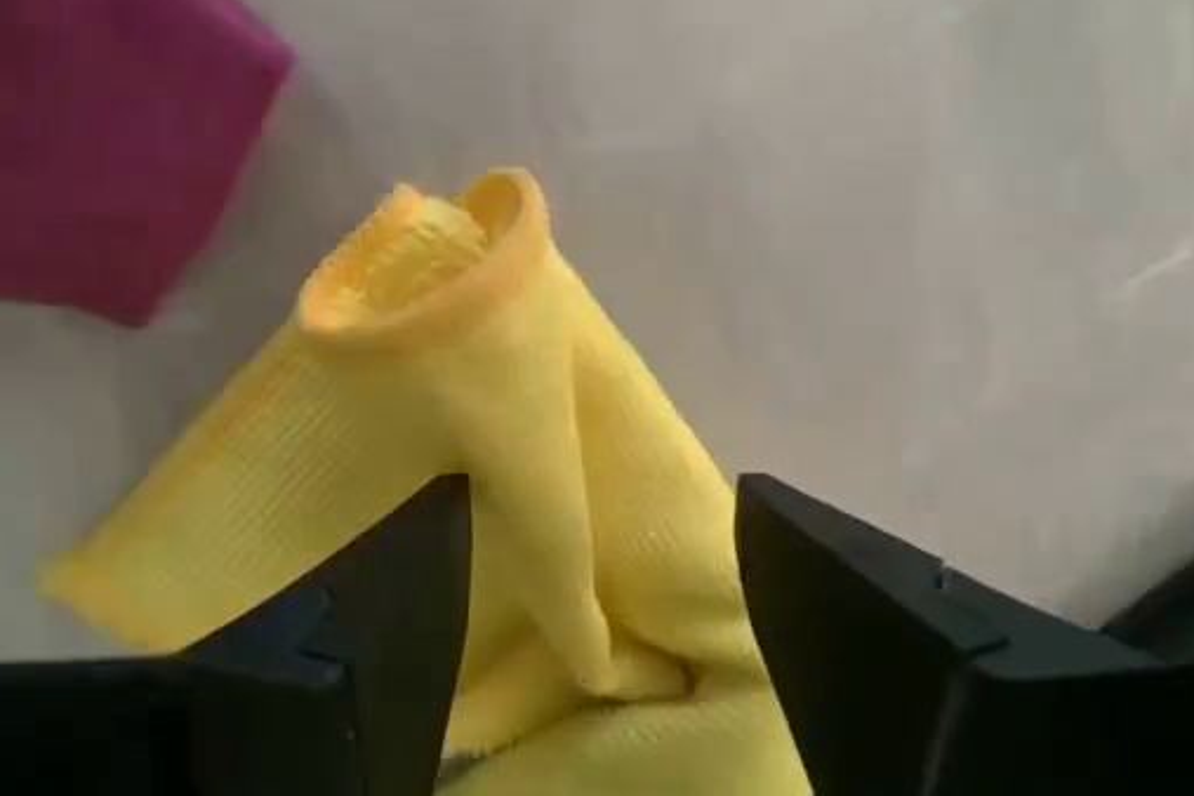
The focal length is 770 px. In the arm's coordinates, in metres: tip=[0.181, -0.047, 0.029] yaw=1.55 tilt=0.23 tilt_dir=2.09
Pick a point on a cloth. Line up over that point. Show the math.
Cloth: at (582, 564)
Spot straight below the gripper: (596, 483)
Gap right in the image ≈ -0.002 m
Gap up in the image ≈ -0.012 m
Image right, in the arm's axes = (cos(yaw), sin(yaw)) = (cos(1.55), sin(1.55)) = (0.021, 1.000)
Image up, in the arm's axes = (-sin(yaw), cos(yaw)) = (-1.000, 0.021)
Move = gap right × image right + gap up × image up = -0.002 × (0.021, 1.000) + (-0.012) × (-1.000, 0.021) = (0.012, -0.002) m
Target = tip + move = (0.181, -0.047) + (0.012, -0.002) = (0.193, -0.049) m
Distance to move = √(0.012² + (-0.002)²) = 0.012 m
Lined up before moving (within 0.02 m)? 0.012 < 0.02, so yes
